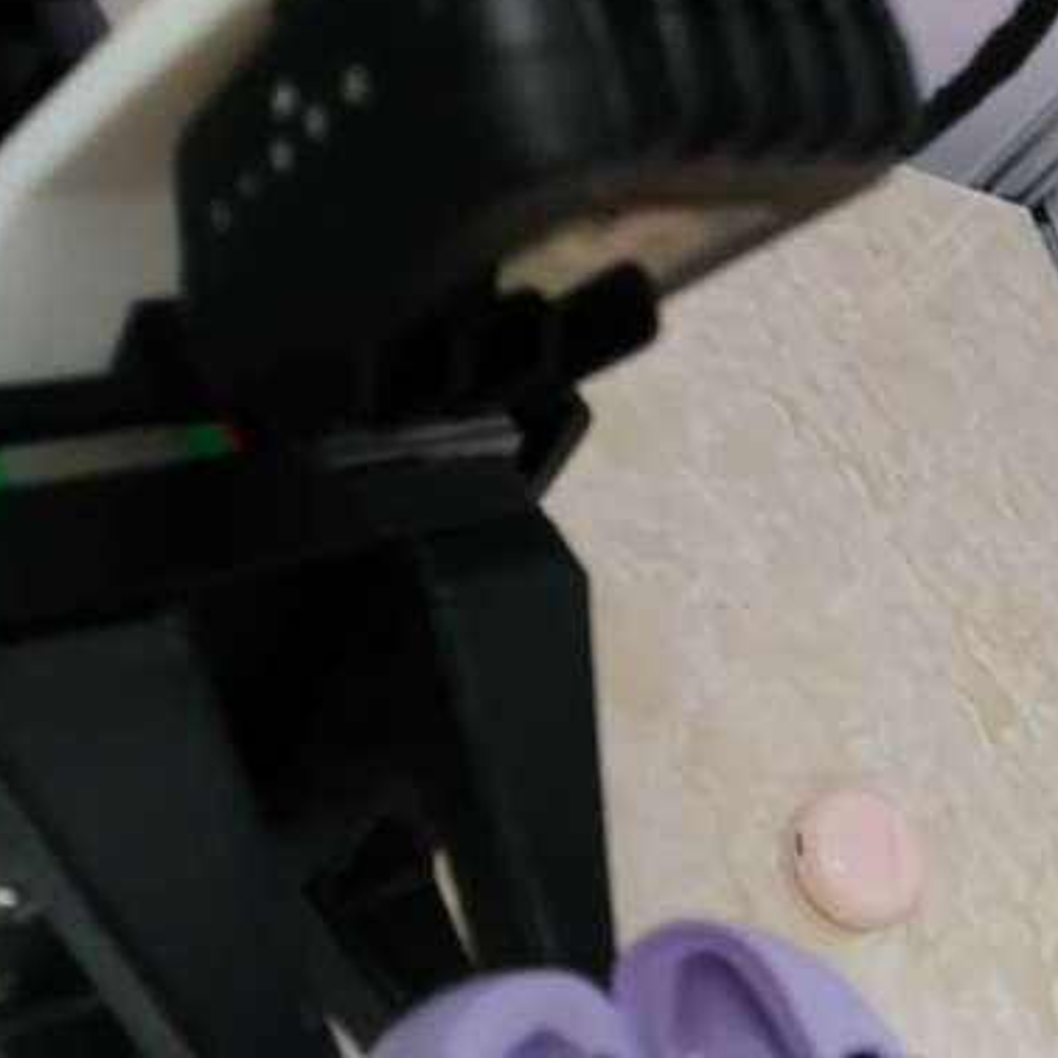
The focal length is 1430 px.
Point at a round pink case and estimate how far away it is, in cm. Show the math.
Pixel: (860, 857)
Endpoints: (837, 788), (873, 930)
Size in the image = √((873 − 837)² + (930 − 788)²) = 146 px
Physical size ≈ 5.0 cm
Depth = focal length × physical size ÷ size in the image = 1430 × 5.0 ÷ 146 = 49.0 cm
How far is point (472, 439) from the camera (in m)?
0.16
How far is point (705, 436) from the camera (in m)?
0.58
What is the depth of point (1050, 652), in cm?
62.2
